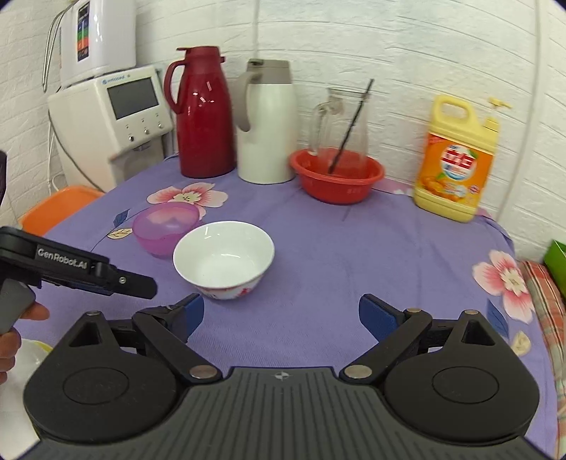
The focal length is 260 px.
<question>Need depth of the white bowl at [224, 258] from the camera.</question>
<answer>13.2 inches</answer>
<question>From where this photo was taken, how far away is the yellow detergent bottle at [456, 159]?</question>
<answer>16.0 inches</answer>
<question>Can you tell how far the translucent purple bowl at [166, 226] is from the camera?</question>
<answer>15.8 inches</answer>
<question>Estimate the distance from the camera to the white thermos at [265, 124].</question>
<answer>18.8 inches</answer>
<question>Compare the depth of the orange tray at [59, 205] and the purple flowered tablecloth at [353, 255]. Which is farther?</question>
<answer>the orange tray</answer>
